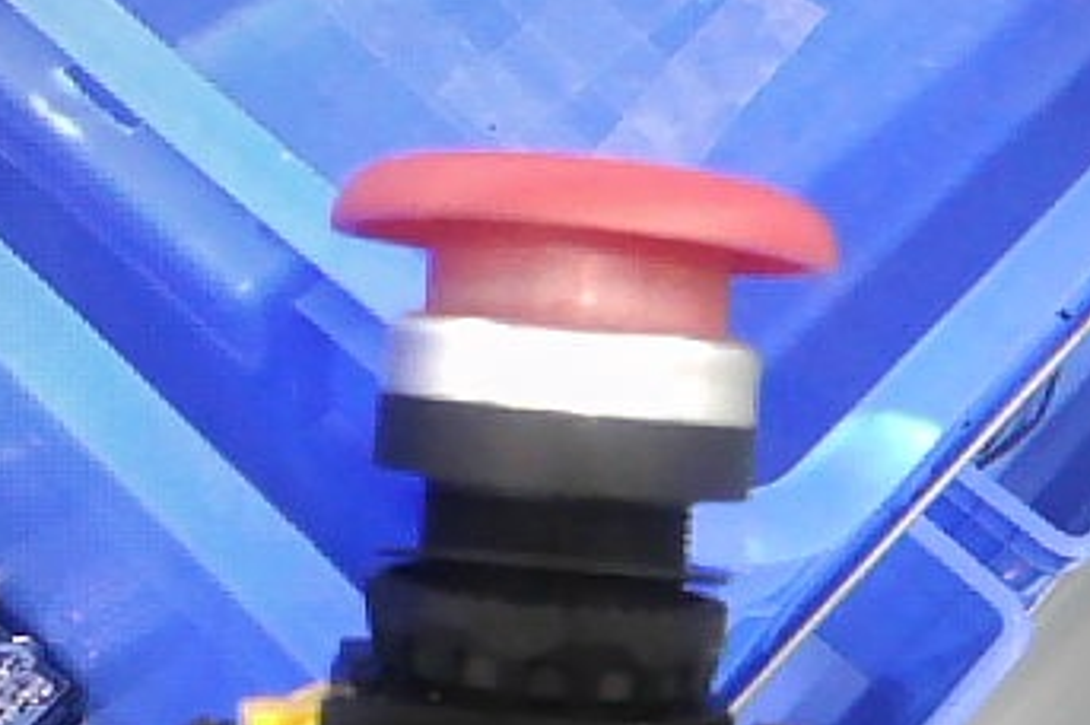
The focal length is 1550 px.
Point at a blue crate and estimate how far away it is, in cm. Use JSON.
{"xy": [964, 14], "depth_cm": 55.7}
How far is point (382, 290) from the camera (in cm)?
27.4
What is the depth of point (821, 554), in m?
0.27
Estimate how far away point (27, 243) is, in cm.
35.4
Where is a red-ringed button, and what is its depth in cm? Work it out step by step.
Pixel: (583, 243)
Edges: (334, 221), (834, 263)
Span in the image = √((834 - 334)² + (263 - 221)²) = 502 px
True span ≈ 3.9 cm
Depth = focal length · true span / span in the image = 1550 · 3.9 / 502 = 12.0 cm
